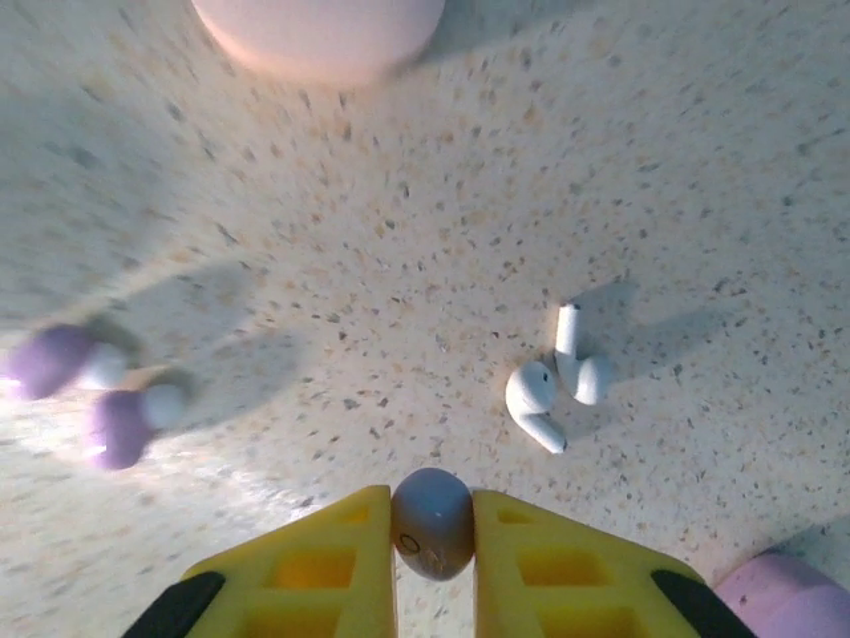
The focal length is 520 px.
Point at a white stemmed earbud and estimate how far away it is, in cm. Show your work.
Position in the image: (533, 388)
Endpoints: (510, 413), (551, 406)
Apparent size = sqrt((551 - 510)^2 + (413 - 406)^2) = 42 px
True size ≈ 1.3 cm
Depth = focal length * true size / apparent size = 520 * 1.3 / 42 = 16.1 cm
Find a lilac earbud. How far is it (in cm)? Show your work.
Position in the image: (60, 355)
Endpoints: (58, 324), (67, 385)
Apparent size = sqrt((67 - 58)^2 + (385 - 324)^2) = 62 px
True size ≈ 1.5 cm
Depth = focal length * true size / apparent size = 520 * 1.5 / 62 = 12.6 cm
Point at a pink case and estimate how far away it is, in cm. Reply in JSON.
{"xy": [784, 598], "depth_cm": 17.8}
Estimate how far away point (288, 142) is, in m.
0.142
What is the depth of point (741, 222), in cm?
17.2
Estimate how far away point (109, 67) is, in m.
0.131
